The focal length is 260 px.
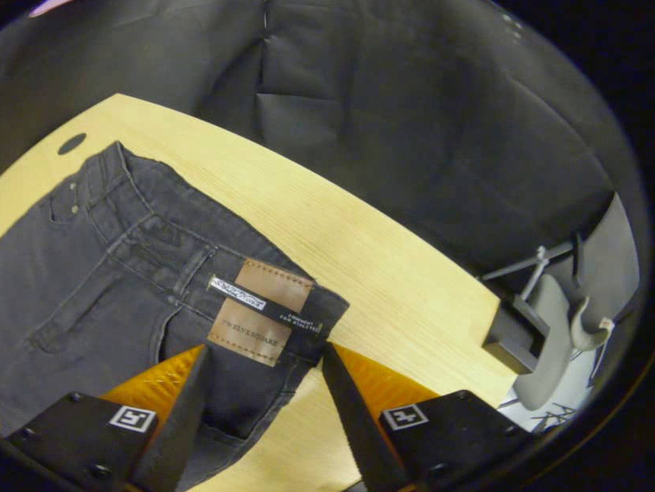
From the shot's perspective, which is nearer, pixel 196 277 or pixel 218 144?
pixel 196 277

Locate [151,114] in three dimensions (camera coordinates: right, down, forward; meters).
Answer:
(-0.232, -0.217, 0.253)

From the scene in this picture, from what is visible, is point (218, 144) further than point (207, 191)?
Yes

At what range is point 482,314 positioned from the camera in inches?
7.51

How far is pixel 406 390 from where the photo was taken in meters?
0.092

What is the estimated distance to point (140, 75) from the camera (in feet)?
0.968

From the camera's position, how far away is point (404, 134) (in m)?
0.615

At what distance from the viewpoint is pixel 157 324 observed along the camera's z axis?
0.122 m

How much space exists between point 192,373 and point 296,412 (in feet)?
0.241

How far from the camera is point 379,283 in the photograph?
0.604 feet

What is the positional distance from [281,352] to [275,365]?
0.010 metres

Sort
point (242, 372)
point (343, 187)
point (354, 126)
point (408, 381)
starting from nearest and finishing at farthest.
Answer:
point (408, 381) → point (242, 372) → point (354, 126) → point (343, 187)

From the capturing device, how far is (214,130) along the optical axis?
9.69 inches

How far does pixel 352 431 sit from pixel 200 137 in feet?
1.022

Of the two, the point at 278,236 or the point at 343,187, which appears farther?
the point at 343,187

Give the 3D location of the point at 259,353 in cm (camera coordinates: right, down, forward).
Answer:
(-3.6, 7.0, 13.2)

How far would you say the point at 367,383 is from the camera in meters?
0.101

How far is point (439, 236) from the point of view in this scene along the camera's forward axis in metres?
0.899

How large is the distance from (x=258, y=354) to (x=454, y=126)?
68.2cm

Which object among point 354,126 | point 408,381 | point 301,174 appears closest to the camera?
point 408,381

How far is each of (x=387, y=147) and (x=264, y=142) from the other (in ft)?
1.250

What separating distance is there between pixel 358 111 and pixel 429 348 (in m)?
0.654

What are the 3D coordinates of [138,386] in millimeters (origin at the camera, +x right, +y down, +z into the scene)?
(-75, 70, 71)
